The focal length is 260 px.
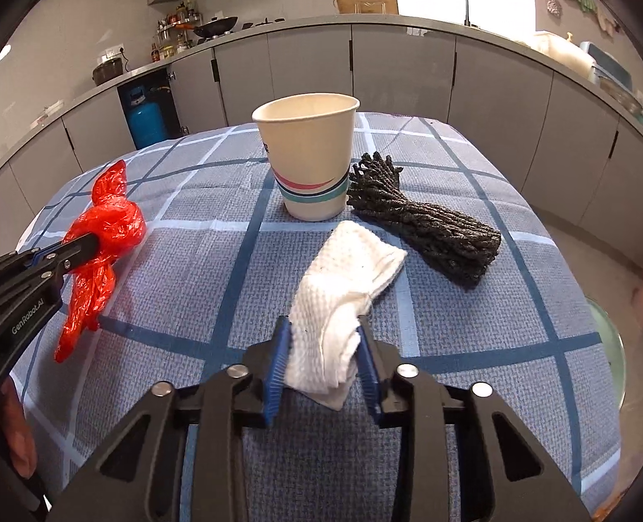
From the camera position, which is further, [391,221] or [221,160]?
[221,160]

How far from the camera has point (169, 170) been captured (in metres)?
0.29

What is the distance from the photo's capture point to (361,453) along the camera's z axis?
3.46 inches

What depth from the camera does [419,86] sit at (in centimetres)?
80.3

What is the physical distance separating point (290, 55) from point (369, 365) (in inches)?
51.27

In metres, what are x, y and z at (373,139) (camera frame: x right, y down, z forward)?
(0.067, -0.157, 0.300)

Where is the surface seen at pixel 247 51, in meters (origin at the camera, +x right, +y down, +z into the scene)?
(-0.380, -1.078, 0.943)

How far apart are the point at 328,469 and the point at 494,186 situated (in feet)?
0.95

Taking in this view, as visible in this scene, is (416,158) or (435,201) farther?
(416,158)

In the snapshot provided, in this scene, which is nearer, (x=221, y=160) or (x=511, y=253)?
(x=511, y=253)

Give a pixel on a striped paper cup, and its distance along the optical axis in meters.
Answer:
[310, 154], 0.148 meters

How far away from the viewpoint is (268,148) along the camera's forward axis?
0.15 meters

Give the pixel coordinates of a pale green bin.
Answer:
[608, 341]

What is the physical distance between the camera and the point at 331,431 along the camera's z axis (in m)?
0.10

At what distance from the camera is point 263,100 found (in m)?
1.15

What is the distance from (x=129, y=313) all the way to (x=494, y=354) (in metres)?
0.23

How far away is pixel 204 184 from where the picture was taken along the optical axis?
23.8 centimetres

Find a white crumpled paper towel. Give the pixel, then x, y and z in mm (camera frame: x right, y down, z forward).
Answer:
[343, 278], at (11, 9, 131)

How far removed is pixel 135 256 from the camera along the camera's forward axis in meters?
0.18

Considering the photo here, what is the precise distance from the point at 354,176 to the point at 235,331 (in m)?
0.13
